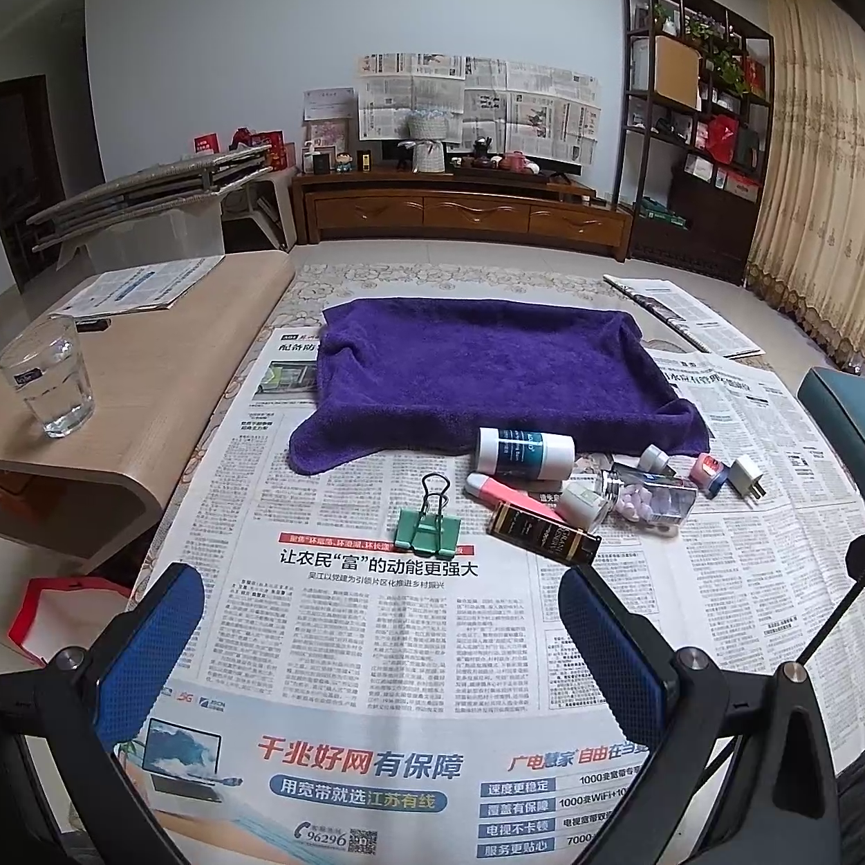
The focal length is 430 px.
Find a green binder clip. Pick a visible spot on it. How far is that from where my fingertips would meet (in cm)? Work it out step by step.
Where the fingertips would meet: pixel (381, 558), depth ≈ 13.1 cm
Green binder clip: pixel (424, 532), depth ≈ 27.9 cm
Forward = object depth - fingertip depth = 27.9 - 13.1 = 14.8 cm
Right of the fingertips ≈ 2.8 cm
Down from the fingertips ≈ 2.2 cm
Distance = √(forward² + right² + down²) = √(14.8² + 2.8² + 2.2²) = 15.2 cm
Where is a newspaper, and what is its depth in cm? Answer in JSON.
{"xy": [355, 694], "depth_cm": 21.2}
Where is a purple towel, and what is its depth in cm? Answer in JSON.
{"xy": [413, 373], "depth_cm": 42.1}
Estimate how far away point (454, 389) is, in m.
0.401
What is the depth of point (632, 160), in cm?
179.8
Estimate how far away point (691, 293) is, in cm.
172.9
